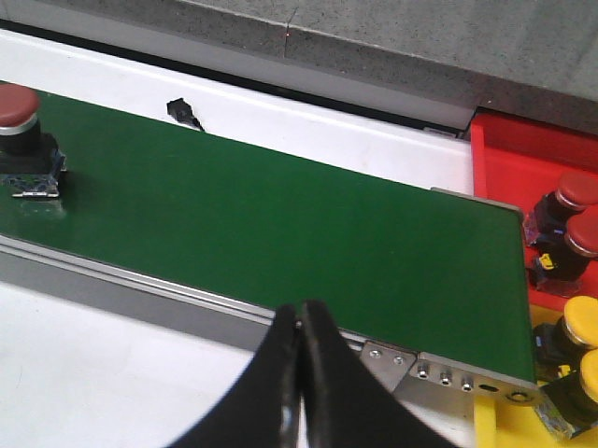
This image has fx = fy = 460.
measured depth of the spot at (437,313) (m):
0.309
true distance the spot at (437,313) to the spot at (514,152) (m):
0.307
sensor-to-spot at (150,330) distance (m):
0.350
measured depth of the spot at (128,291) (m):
0.319
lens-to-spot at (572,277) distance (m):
0.388
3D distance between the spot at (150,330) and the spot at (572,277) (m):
0.345
